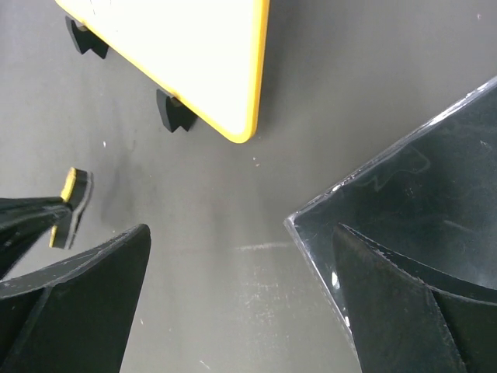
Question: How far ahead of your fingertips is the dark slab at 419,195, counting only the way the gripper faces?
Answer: 1.8 centimetres from the fingertips.

